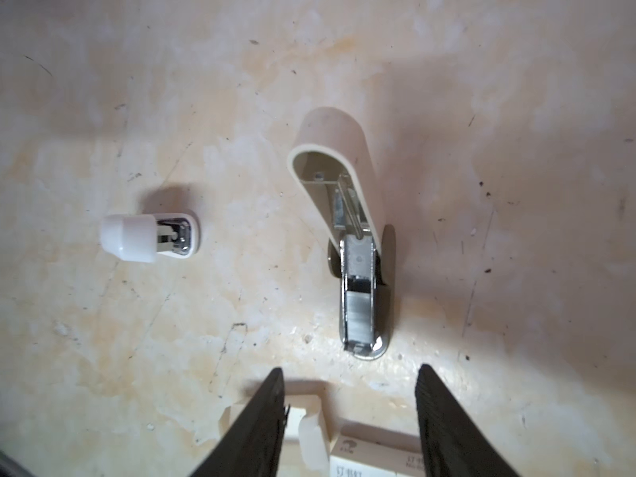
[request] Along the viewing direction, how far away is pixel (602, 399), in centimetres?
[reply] about 9.8 centimetres
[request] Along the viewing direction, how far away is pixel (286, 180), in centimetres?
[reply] about 15.9 centimetres
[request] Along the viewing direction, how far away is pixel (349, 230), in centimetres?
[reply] about 11.3 centimetres
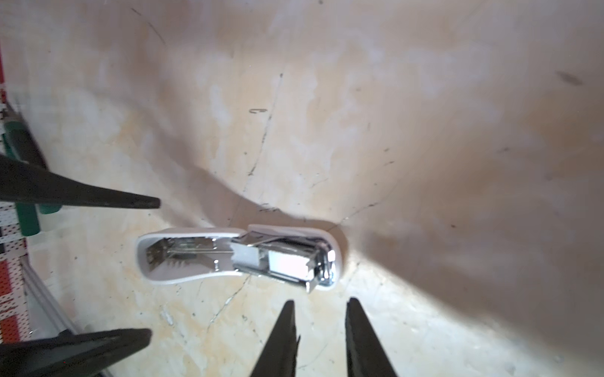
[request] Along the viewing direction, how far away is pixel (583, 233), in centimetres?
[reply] about 7.3 centimetres
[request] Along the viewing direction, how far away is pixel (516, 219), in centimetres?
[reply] about 8.2 centimetres
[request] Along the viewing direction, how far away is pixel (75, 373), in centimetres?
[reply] about 12.3 centimetres
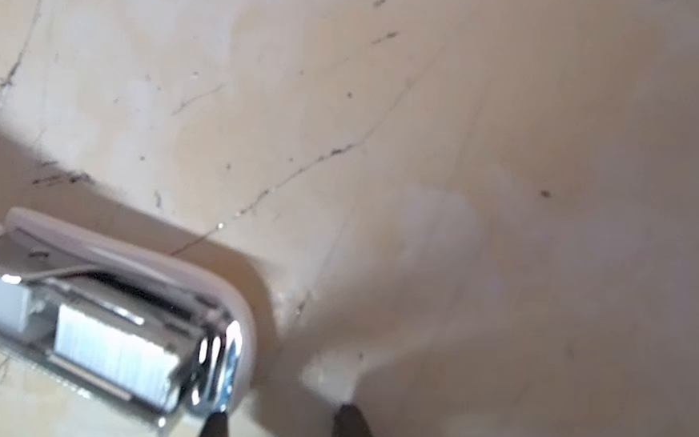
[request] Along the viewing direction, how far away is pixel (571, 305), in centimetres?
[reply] about 9.0 centimetres
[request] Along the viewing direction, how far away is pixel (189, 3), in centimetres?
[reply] about 9.0 centimetres
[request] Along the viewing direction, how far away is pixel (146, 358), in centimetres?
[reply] about 9.2 centimetres
